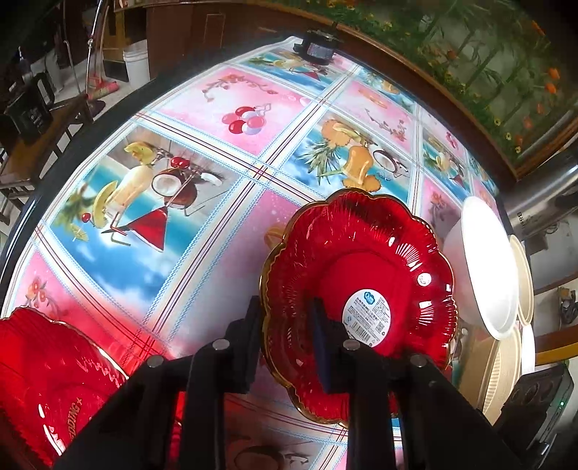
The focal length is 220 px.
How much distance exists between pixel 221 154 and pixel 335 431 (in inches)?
8.83

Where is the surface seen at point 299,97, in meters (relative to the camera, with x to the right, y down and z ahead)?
(0.016, -0.173, 0.219)

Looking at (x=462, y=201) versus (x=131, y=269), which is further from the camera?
(x=462, y=201)

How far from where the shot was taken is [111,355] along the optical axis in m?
0.094

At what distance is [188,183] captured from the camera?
0.483 ft

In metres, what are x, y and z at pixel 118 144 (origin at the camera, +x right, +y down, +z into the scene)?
(-0.149, -0.090, 0.141)

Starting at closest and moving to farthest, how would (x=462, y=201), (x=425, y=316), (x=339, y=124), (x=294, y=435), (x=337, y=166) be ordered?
(x=294, y=435) < (x=425, y=316) < (x=337, y=166) < (x=339, y=124) < (x=462, y=201)

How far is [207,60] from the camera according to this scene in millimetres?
214

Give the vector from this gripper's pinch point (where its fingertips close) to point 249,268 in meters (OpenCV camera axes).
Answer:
(-0.023, -0.020, 0.008)

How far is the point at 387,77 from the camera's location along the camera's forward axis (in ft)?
1.103

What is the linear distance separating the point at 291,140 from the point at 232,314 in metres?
0.155

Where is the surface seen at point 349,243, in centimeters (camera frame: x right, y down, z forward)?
(4.4, -0.1, 14.9)

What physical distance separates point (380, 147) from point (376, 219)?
0.128 m

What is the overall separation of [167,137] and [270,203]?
11.0cm

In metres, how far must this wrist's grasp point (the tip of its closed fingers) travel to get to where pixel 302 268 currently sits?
0.023

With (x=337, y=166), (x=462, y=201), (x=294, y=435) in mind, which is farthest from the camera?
(x=462, y=201)

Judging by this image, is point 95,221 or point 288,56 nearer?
point 95,221

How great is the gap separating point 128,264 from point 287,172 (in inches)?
5.36

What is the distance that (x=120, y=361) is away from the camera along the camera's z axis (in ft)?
0.311

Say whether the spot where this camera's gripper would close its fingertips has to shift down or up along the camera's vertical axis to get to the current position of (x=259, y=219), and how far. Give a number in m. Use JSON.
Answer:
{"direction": "up", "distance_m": 0.053}

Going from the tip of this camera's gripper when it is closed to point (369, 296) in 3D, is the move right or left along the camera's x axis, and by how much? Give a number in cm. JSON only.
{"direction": "right", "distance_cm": 5.9}

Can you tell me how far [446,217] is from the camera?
21.9cm

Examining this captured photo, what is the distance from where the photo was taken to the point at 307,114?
0.209m

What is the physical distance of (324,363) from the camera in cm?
7.4

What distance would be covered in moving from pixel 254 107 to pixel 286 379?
0.751 feet

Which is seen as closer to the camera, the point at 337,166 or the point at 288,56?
the point at 337,166

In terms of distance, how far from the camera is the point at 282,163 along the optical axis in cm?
17.5
